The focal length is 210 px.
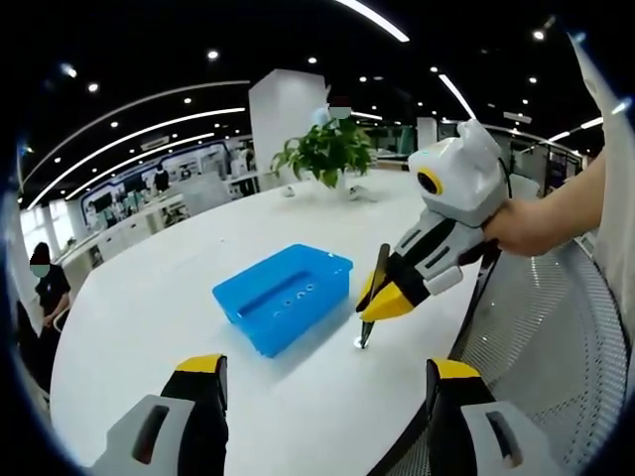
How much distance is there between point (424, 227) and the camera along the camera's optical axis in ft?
0.637

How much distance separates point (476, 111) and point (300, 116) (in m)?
4.129

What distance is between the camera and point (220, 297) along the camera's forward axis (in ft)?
0.823

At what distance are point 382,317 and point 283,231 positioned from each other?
0.442 meters

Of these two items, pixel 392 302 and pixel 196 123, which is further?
pixel 196 123

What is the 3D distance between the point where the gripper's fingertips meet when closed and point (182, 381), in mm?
87

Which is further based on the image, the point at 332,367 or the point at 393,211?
the point at 393,211

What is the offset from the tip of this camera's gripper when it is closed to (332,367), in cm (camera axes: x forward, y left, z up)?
(8.9, 0.1, -5.9)

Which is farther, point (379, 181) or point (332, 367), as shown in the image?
point (379, 181)

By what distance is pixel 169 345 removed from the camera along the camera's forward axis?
0.736ft

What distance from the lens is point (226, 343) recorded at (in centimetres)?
23.7

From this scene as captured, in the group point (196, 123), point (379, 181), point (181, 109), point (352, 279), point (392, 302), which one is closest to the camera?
point (392, 302)

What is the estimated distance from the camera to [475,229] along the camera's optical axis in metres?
0.140

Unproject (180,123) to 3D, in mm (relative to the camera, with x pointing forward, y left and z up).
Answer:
(3164, 3511, 3169)

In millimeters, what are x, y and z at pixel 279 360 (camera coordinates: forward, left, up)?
(215, 58, -117)

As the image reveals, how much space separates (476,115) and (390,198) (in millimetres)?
5101

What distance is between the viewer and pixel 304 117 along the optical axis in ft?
8.526

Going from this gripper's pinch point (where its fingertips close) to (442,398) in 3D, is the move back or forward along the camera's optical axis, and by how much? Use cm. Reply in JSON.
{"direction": "back", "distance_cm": 5.0}

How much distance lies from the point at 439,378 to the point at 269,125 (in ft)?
11.317

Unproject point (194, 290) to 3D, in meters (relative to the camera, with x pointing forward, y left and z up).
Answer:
(0.347, 0.266, -0.062)

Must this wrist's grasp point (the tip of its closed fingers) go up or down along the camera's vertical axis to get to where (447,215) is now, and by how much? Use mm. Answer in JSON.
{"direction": "up", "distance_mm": 98}

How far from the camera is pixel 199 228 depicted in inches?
27.64

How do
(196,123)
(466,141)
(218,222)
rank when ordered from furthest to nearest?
(196,123) → (218,222) → (466,141)

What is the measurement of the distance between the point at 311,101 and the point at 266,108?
27.64 inches

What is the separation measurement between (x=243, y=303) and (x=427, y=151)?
299 mm

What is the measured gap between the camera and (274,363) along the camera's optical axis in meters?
0.212

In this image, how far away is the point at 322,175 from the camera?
70.9 centimetres
